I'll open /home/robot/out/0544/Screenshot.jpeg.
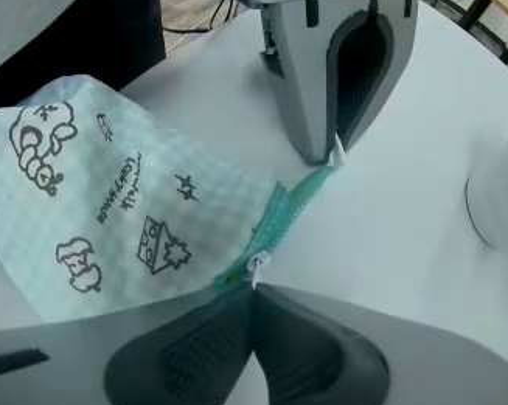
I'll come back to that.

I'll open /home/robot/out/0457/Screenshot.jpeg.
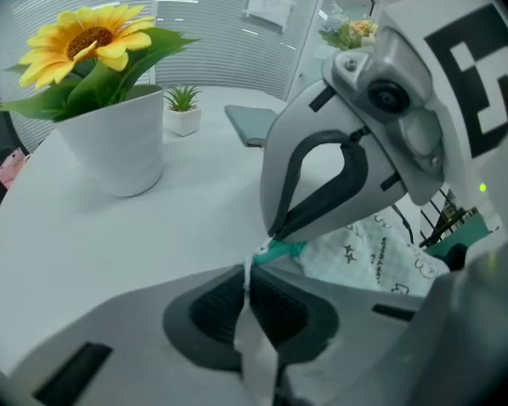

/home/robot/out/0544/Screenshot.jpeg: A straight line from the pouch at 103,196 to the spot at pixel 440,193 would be 8.9 inches long.
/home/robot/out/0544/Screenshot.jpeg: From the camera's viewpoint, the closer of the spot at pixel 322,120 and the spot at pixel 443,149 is the spot at pixel 322,120.
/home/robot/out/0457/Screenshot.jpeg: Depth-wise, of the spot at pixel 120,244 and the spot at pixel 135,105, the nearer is the spot at pixel 135,105.
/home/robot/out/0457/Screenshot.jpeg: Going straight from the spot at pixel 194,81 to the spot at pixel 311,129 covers 41.1 inches.
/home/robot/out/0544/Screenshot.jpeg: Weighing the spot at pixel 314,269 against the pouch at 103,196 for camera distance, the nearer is the pouch at 103,196.
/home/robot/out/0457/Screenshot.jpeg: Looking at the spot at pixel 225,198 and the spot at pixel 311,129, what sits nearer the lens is the spot at pixel 311,129.
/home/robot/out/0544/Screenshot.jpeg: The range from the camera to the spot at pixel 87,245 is 3.4 inches.
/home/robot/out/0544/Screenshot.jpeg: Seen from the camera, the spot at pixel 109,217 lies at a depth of 3.9 inches.
